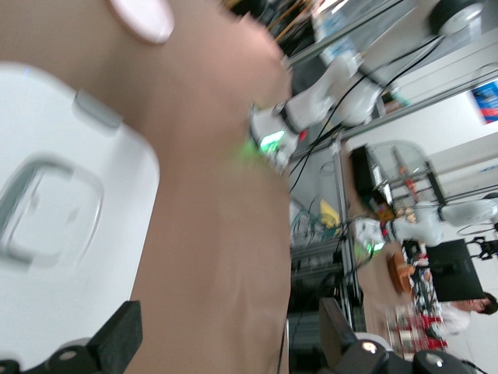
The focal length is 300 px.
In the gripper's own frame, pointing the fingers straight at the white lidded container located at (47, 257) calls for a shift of 0.207 m left and 0.022 m down.
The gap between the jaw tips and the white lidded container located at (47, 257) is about 0.257 m.
